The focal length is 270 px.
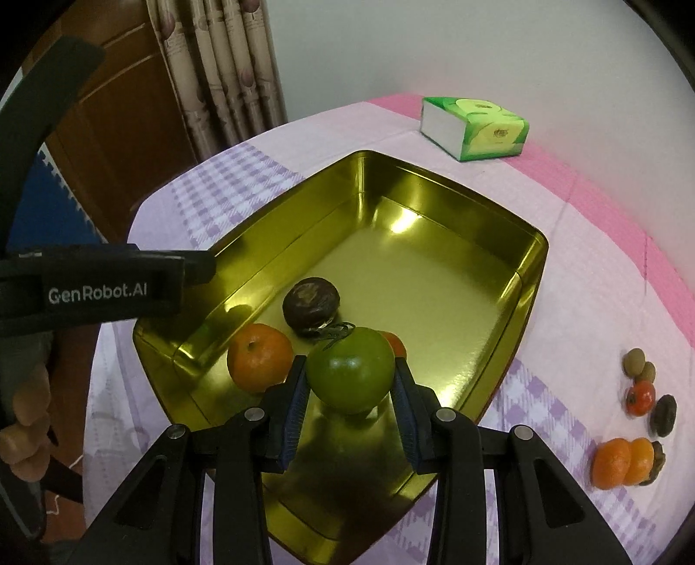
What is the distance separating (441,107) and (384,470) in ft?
1.243

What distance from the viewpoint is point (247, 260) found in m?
0.186

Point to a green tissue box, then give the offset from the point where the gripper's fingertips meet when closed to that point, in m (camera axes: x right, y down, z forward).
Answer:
(475, 127), offset (0.149, -0.234, 0.116)

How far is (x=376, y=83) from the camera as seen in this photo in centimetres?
53.1

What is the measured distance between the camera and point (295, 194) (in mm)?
188

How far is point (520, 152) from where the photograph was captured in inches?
11.82

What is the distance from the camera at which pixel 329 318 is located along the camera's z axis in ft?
0.529

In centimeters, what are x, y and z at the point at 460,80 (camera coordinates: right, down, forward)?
(22.1, -42.3, 36.7)

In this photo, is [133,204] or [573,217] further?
[133,204]

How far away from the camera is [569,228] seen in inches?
8.66

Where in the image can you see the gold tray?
(463, 210)

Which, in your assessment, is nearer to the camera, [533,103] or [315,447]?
[315,447]

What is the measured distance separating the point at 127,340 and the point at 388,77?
28.14 inches

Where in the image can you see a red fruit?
(393,341)

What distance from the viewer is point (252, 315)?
0.182 metres

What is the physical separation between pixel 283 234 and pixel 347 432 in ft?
0.491

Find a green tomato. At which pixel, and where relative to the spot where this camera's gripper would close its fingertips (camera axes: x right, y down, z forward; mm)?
(351, 374), offset (0, -7, -33)

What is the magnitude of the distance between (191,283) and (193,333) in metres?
0.072

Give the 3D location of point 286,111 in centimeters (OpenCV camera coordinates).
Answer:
(-26.9, -78.7, 93.0)

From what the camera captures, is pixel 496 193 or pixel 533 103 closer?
pixel 496 193

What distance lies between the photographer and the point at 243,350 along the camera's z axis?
135mm

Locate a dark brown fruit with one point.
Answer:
[311,306]
